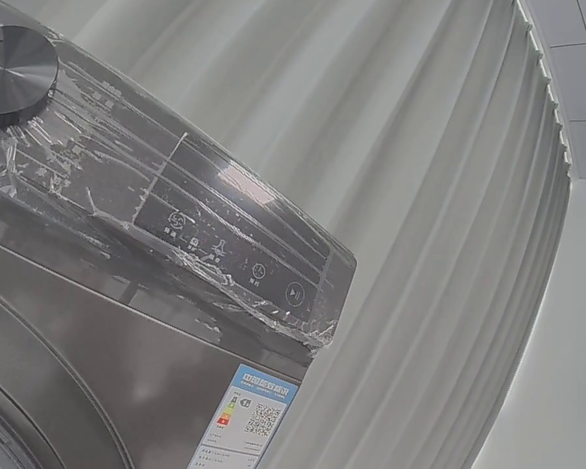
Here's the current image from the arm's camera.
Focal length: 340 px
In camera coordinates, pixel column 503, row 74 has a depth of 1.36 m.
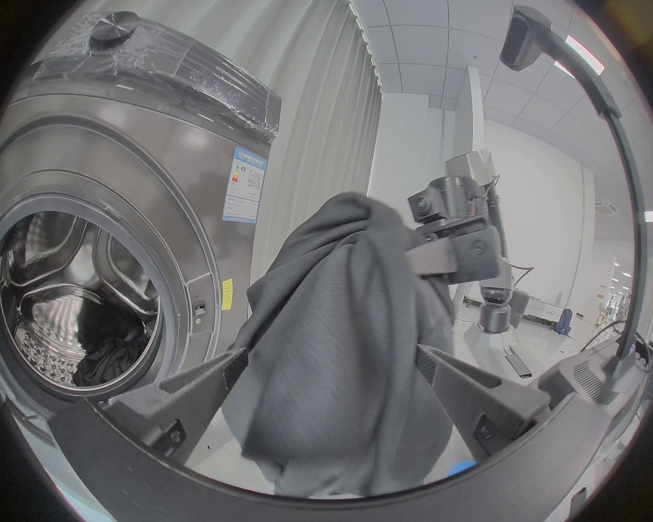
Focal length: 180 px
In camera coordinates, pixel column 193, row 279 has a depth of 0.21 m.
